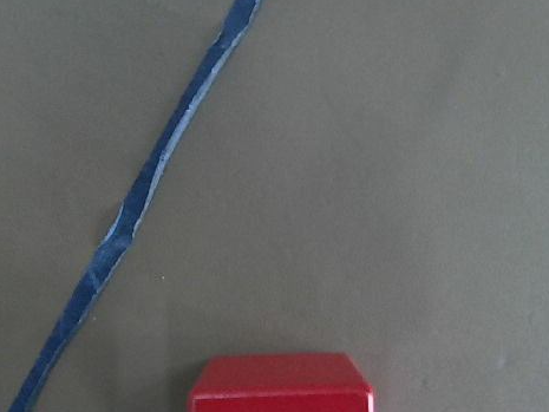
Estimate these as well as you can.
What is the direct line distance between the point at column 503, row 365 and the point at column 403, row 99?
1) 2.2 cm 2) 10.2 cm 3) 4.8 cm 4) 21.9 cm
2
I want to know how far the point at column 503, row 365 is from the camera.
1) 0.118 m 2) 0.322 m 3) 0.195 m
3
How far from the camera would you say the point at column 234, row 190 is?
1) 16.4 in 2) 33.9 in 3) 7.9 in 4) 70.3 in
3
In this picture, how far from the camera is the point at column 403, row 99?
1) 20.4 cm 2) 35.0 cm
1
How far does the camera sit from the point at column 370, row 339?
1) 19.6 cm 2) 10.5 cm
1
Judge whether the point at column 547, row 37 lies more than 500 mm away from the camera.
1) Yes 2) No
2
